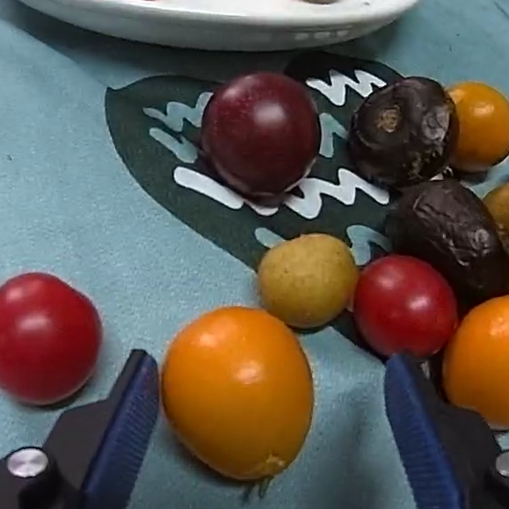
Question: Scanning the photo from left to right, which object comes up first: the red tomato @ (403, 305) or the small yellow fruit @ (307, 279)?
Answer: the small yellow fruit

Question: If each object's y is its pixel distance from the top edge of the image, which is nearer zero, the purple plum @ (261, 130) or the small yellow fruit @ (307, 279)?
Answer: the purple plum

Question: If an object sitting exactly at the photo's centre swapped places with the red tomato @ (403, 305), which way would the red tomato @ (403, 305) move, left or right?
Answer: left

